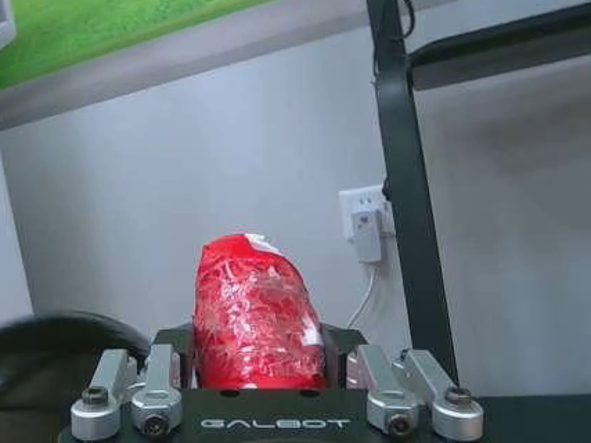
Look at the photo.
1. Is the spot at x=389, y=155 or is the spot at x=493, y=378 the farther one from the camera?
spot at x=493, y=378
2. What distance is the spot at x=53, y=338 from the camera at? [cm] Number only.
36.4
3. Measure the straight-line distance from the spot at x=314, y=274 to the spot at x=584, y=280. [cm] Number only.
40.4
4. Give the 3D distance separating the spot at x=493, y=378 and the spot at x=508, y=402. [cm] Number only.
6.0
